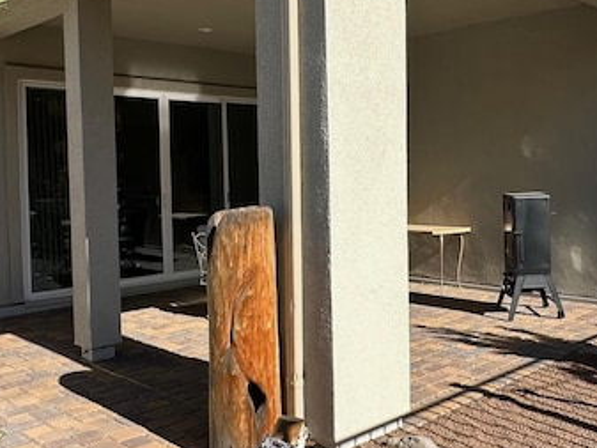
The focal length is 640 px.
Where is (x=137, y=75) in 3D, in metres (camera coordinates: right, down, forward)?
(-1.98, -1.86, 8.13)

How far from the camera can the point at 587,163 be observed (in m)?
6.65

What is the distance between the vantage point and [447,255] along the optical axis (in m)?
8.09

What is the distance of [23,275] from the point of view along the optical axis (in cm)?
754

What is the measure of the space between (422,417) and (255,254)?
5.07 ft

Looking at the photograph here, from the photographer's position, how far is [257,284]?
11.2 feet

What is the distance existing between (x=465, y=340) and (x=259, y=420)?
9.15ft

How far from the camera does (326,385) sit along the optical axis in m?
3.48

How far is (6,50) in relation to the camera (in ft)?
23.8

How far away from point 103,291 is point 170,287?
10.8 ft

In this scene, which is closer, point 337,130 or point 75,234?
point 337,130

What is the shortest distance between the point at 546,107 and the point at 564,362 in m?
3.19

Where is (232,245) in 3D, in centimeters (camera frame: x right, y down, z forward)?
(-32, 10, 332)

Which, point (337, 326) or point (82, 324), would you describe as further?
point (82, 324)

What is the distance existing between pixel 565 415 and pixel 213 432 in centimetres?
216

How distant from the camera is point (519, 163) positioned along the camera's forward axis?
284 inches

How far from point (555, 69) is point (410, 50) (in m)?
2.13

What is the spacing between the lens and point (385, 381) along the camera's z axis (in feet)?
12.2

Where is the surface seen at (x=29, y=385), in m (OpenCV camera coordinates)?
(-1.94, 1.16, 4.99)

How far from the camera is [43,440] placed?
3946 millimetres

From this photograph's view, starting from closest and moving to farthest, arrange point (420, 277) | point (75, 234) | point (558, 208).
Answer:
1. point (75, 234)
2. point (558, 208)
3. point (420, 277)

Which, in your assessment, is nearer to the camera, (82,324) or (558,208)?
(82,324)

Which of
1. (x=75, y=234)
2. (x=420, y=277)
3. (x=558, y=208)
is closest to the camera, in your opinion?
(x=75, y=234)
